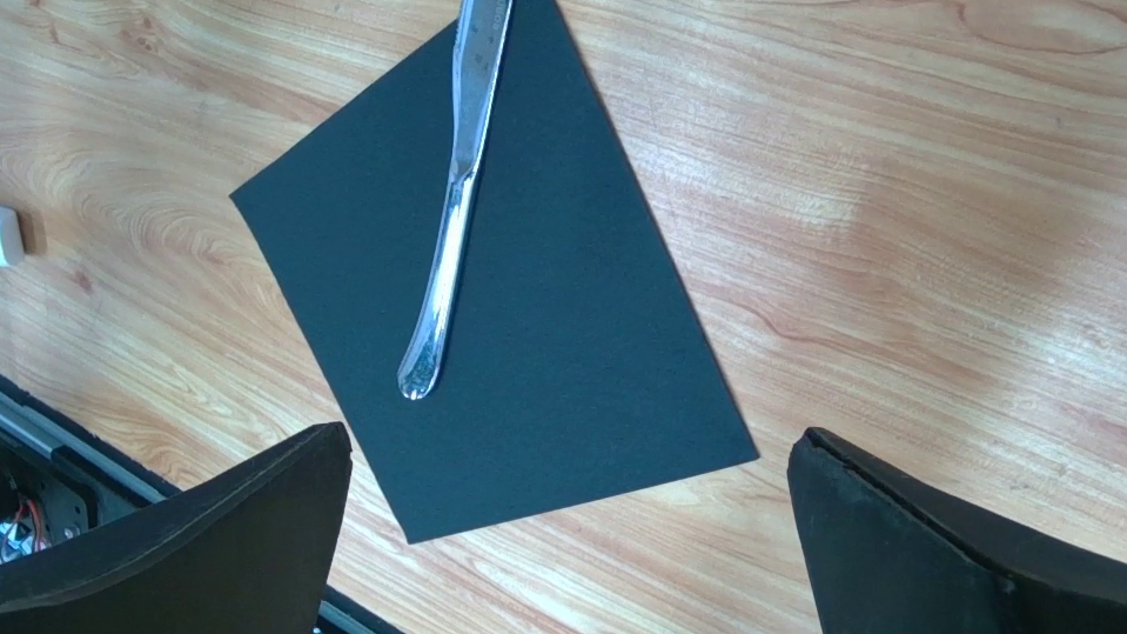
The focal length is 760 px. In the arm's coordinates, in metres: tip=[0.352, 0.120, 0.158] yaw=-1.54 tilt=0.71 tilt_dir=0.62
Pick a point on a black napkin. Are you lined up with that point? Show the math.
Black napkin: at (530, 340)
Spot straight below the gripper: (745, 290)
Gap right in the picture ≈ -0.091 m
Gap up in the picture ≈ -0.030 m
Picture right, in the arm's axes = (cos(yaw), sin(yaw)) = (cos(-1.54), sin(-1.54)) = (0.031, -1.000)
Picture up, in the arm's axes = (-sin(yaw), cos(yaw)) = (1.000, 0.031)
Move = gap right · picture right + gap up · picture up = -0.091 · (0.031, -1.000) + (-0.030) · (1.000, 0.031) = (-0.033, 0.090) m
New position = tip + move = (0.352, 0.120) + (-0.033, 0.090) = (0.319, 0.210) m
Distance to move = √((-0.033)² + 0.090²) = 0.096 m
Lined up (within 0.02 m)? 0.096 ≥ 0.02, so no
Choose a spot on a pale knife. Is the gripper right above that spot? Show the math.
Pale knife: at (458, 199)
Spot straight below the gripper: (745, 290)
Gap right in the picture ≈ -0.119 m
Gap up in the picture ≈ 0.029 m
Picture right, in the arm's axes = (cos(yaw), sin(yaw)) = (cos(-1.54), sin(-1.54)) = (0.031, -1.000)
Picture up, in the arm's axes = (-sin(yaw), cos(yaw)) = (1.000, 0.031)
Move = gap right · picture right + gap up · picture up = -0.119 · (0.031, -1.000) + 0.029 · (1.000, 0.031) = (0.025, 0.120) m
New position = tip + move = (0.352, 0.120) + (0.025, 0.120) = (0.377, 0.240) m
Distance to move = √(0.025² + 0.120²) = 0.123 m
Lined up (within 0.02 m)? 0.123 ≥ 0.02, so no
